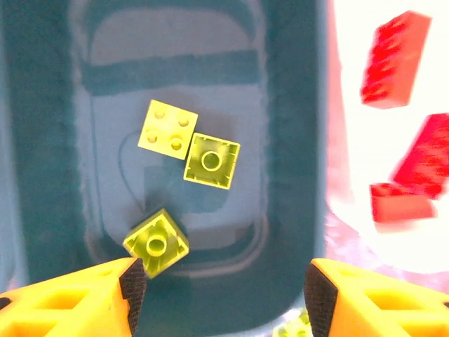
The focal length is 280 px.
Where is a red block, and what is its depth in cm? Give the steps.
Pixel: (400, 40)
Edges: (370, 53), (417, 65)
Span in the image = sqrt((417 - 370)^2 + (65 - 53)^2) = 49 px
Actual span ≈ 3.5 cm
Distance from the camera = focal length * actual span / span in the image = 280 * 3.5 / 49 = 20.0 cm
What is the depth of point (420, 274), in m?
0.248
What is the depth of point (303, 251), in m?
0.168
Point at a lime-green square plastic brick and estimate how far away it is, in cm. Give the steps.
Pixel: (212, 157)
Edges: (188, 155), (234, 167)
Span in the image = sqrt((234 - 188)^2 + (167 - 155)^2) = 48 px
Actual span ≈ 3.2 cm
Distance from the camera = focal length * actual span / span in the image = 280 * 3.2 / 48 = 18.7 cm
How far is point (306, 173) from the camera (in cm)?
16.9
